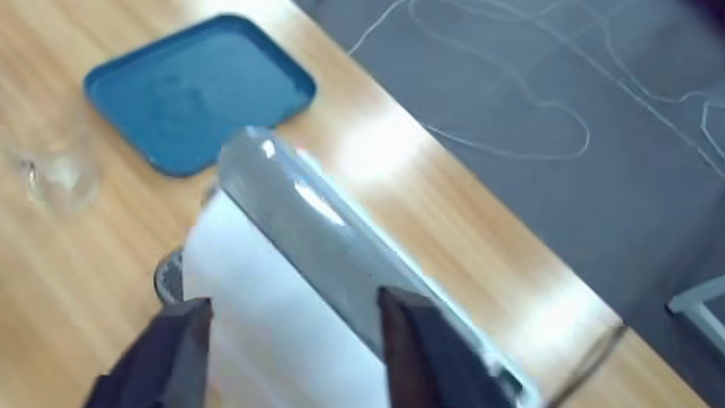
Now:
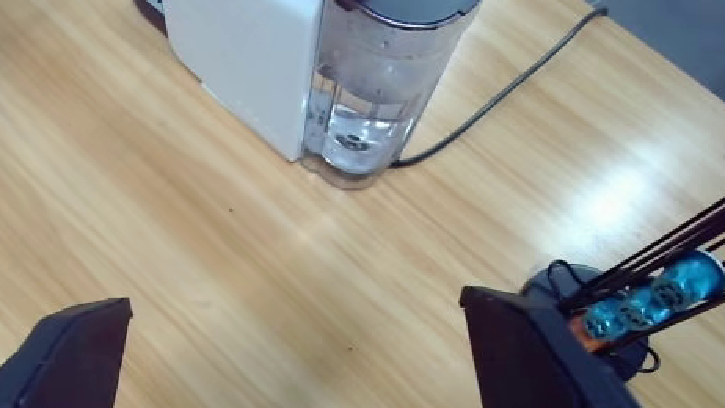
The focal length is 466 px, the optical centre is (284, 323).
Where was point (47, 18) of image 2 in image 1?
[56, 304]
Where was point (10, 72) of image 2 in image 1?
[5, 380]
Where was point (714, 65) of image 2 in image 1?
[679, 227]
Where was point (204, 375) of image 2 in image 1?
out of view
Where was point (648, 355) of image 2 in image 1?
out of view
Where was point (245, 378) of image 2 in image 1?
out of view
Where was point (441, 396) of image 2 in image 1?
out of view
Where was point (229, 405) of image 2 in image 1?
out of view
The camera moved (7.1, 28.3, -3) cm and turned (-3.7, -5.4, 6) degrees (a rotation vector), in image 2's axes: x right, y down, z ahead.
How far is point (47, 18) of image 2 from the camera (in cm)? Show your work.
In image 1: (56, 304)
Lens distortion: small
With the camera's turn undone = (56, 304) rotated by (3.7, 5.4, -6) degrees = (105, 296)
Parallax in y = 296 - 18 = 278 px
Pixels from centre = 296 - 323 = -27 px
Depth = (focal length × move down - pixels from centre × move ahead) / parallax = (466 × 28.3 - (-27) × (-3)) / 278 = (13187.8 - 81) / 278 = 13106.8 / 278 = 47.1 cm
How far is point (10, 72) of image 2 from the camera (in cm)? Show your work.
In image 1: (5, 380)
Lens distortion: small
With the camera's turn undone = (5, 380) rotated by (3.7, 5.4, -6) degrees = (69, 373)
Parallax in y = 373 - 72 = 301 px
Pixels from centre = 373 - 323 = 50 px
Depth = (focal length × move down - pixels from centre × move ahead) / parallax = (466 × 28.3 - 50 × (-3)) / 301 = (13187.8 - (-150)) / 301 = 13337.8 / 301 = 44.3 cm
